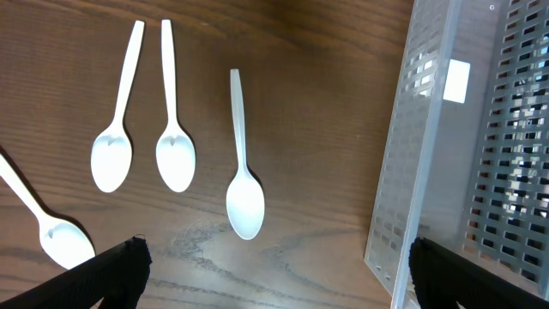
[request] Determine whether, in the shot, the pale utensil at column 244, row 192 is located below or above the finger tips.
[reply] above
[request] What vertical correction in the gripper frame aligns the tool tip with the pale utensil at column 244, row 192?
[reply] down 86 mm
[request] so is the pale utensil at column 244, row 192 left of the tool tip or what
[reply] yep
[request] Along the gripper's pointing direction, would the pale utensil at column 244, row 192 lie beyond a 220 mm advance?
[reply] nope
